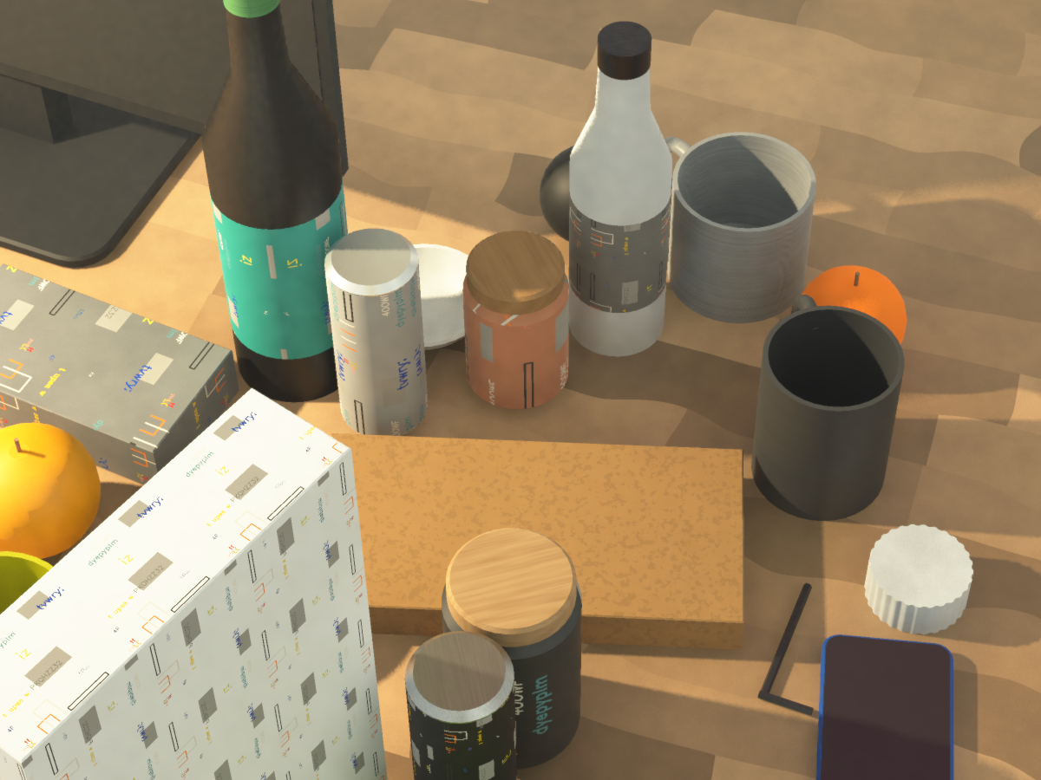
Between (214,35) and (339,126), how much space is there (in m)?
0.092

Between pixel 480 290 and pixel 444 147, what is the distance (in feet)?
0.814

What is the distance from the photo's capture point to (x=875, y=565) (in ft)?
4.158

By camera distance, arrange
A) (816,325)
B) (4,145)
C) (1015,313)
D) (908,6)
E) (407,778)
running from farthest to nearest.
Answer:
(908,6), (4,145), (1015,313), (816,325), (407,778)

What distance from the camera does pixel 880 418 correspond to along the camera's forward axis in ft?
4.144

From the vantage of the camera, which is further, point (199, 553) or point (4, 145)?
point (4, 145)

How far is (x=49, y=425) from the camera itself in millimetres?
1297

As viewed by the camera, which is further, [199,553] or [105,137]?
[105,137]

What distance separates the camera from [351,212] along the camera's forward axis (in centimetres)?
149.1

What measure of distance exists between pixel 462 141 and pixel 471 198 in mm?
55

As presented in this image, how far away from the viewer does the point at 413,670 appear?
109.7cm

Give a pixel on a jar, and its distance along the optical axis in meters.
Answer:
(516, 320), 1.314 meters

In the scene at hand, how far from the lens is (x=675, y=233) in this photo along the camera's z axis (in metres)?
1.404

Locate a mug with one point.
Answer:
(739, 198)

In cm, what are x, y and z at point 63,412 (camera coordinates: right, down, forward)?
(-26.8, 1.4, 133.1)

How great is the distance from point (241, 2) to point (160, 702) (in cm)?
41.0

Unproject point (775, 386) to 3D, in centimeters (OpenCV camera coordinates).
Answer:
(14.2, -0.2, 125.8)

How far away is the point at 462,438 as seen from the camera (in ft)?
4.360

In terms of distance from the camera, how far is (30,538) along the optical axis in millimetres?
1267
